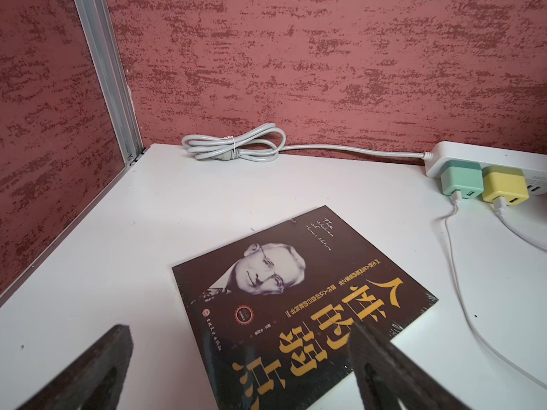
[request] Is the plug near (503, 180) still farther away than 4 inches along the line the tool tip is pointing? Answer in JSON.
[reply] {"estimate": true}
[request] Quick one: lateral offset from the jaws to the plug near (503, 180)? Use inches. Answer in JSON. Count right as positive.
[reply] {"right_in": 14.6}
